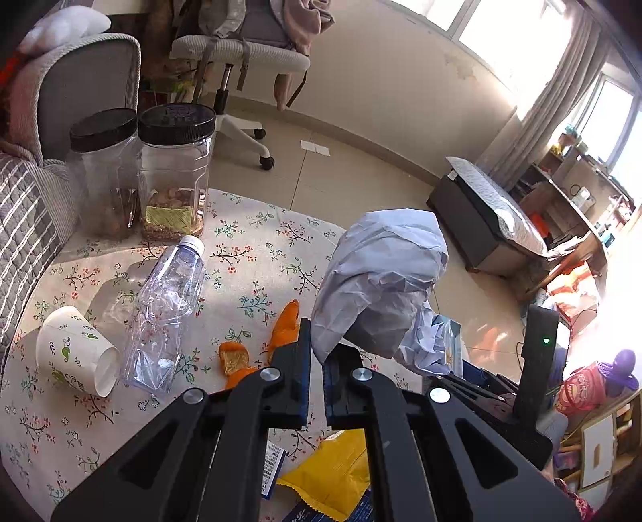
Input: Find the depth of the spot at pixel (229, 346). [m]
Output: That's 0.222m.
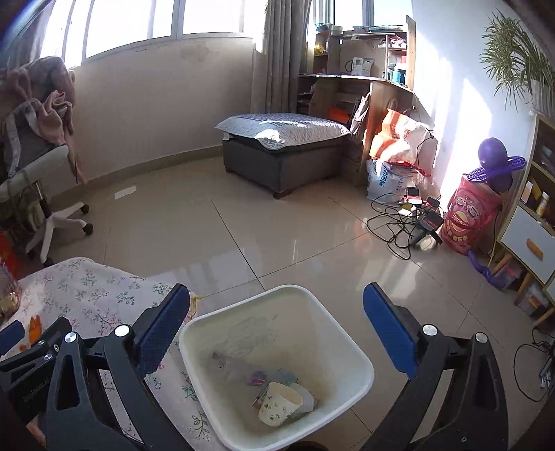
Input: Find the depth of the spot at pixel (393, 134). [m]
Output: That's 0.995m.
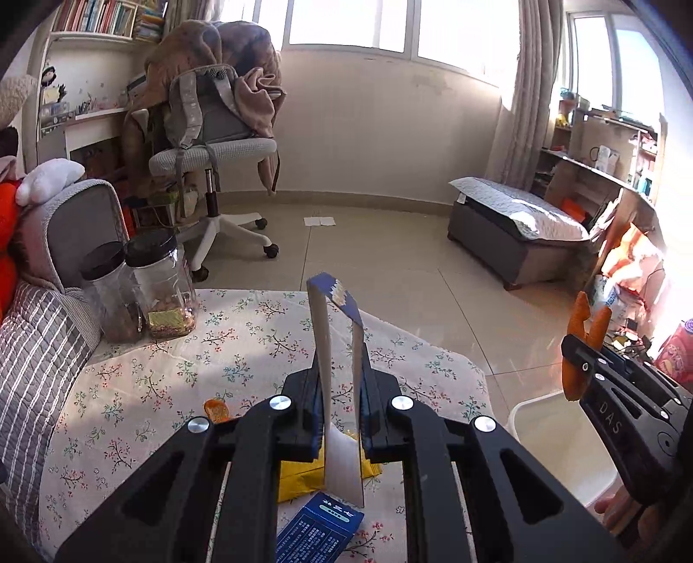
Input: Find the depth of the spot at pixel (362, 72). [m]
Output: That's 1.225m.
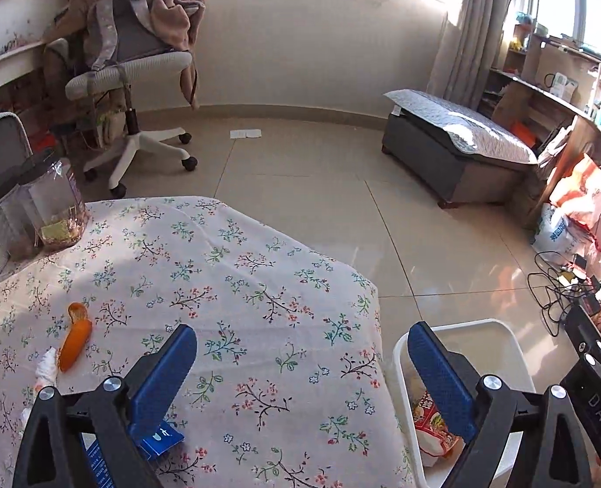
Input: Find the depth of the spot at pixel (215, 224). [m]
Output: That's 0.417m.
